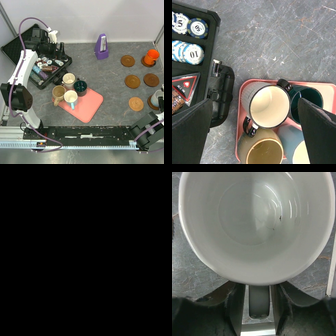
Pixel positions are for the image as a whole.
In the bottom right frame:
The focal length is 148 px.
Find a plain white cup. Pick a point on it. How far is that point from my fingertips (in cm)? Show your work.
Where the fingertips would meet: pixel (257, 271), depth ≈ 15.0 cm
Plain white cup: pixel (257, 223), depth ≈ 13.0 cm
Forward = object depth − fingertip depth = 13.0 − 15.0 = -2.0 cm
Right of the fingertips ≈ 0.0 cm
Down from the fingertips ≈ -4.4 cm
Distance = √(forward² + right² + down²) = √((-2.0)² + 0.0² + (-4.4)²) = 4.8 cm
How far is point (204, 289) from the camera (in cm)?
18.9
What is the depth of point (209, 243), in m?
0.091
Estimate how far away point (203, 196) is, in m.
0.093
